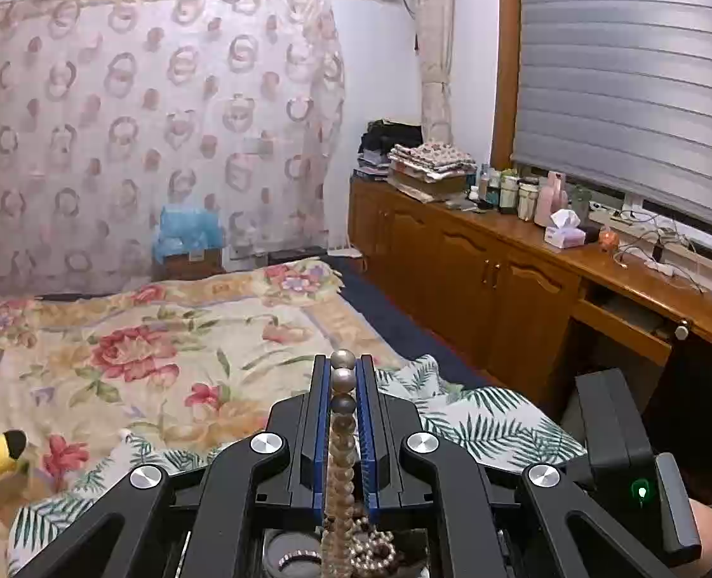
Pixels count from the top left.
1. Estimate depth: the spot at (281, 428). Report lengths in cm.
9.1 centimeters
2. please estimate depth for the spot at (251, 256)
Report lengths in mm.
2128 millimeters
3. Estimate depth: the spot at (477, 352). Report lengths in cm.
165.9 centimeters
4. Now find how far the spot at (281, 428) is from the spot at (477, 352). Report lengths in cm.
168.2 centimeters
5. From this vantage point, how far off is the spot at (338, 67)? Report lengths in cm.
195.5 centimeters
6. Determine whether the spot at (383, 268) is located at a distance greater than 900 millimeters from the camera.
Yes
